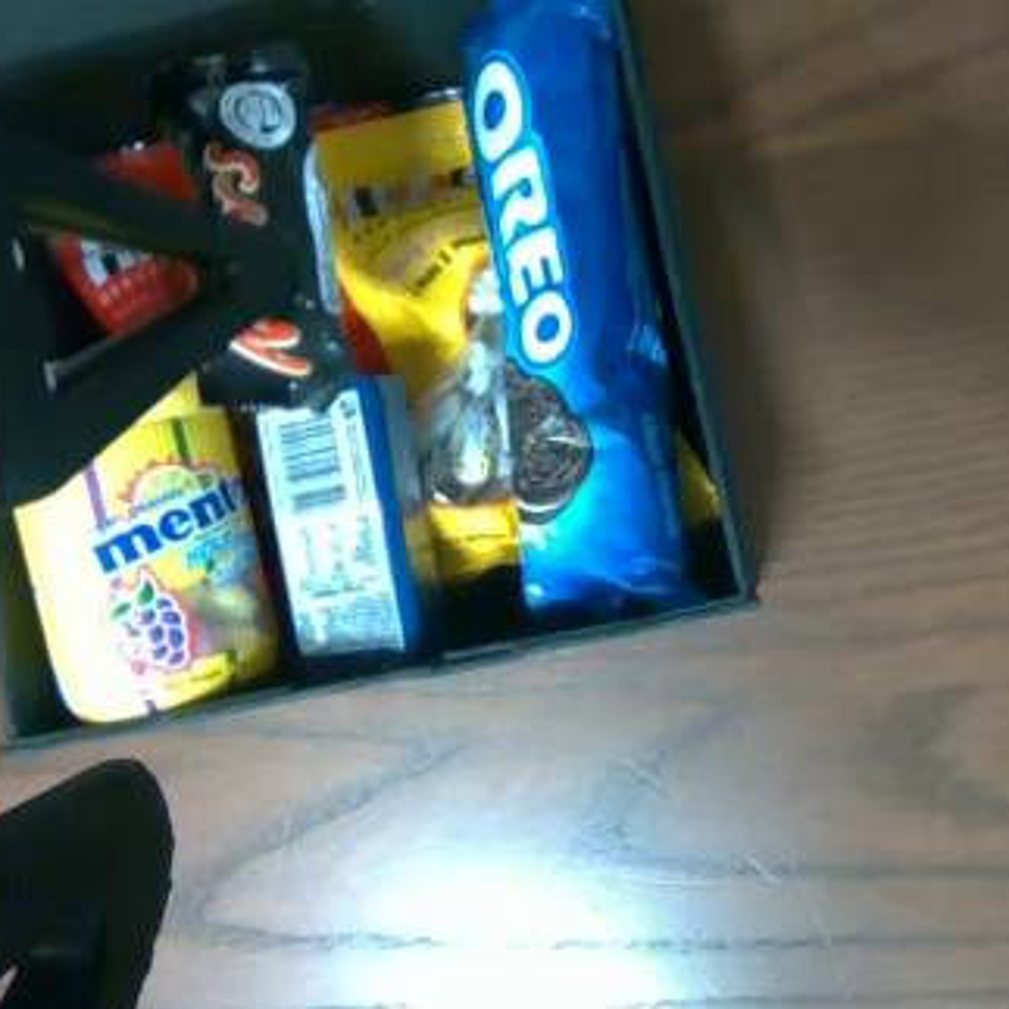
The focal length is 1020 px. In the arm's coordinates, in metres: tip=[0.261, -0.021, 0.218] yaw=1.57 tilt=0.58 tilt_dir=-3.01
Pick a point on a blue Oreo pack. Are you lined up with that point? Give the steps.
Blue Oreo pack: at (548, 129)
Spot straight below the gripper: (712, 676)
Gap right in the picture ~ -0.038 m
Gap up in the picture ~ 0.140 m
Picture right, in the arm's axes = (cos(yaw), sin(yaw)) = (cos(1.57), sin(1.57)) = (0.001, 1.000)
Picture up, in the arm's axes = (-sin(yaw), cos(yaw)) = (-1.000, 0.001)
Move = gap right * picture right + gap up * picture up = -0.038 * (0.001, 1.000) + 0.140 * (-1.000, 0.001) = (-0.140, -0.038) m
Target = tip + move = (0.261, -0.021) + (-0.140, -0.038) = (0.121, -0.059) m
Length of the move = sqrt((-0.140)**2 + (-0.038)**2) = 0.145 m
Lined up (within 0.02 m)? 0.145 >= 0.02, so no
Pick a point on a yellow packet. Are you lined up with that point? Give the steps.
Yellow packet: at (139, 538)
Spot straight below the gripper: (712, 676)
Gap right in the picture ~ -0.137 m
Gap up in the picture ~ 0.036 m
Picture right, in the arm's axes = (cos(yaw), sin(yaw)) = (cos(1.57), sin(1.57)) = (0.001, 1.000)
Picture up, in the arm's axes = (-sin(yaw), cos(yaw)) = (-1.000, 0.001)
Move = gap right * picture right + gap up * picture up = -0.137 * (0.001, 1.000) + 0.036 * (-1.000, 0.001) = (-0.036, -0.137) m
Target = tip + move = (0.261, -0.021) + (-0.036, -0.137) = (0.225, -0.158) m
Length of the move = sqrt((-0.036)**2 + (-0.137)**2) = 0.142 m
Lined up (within 0.02 m)? 0.142 >= 0.02, so no
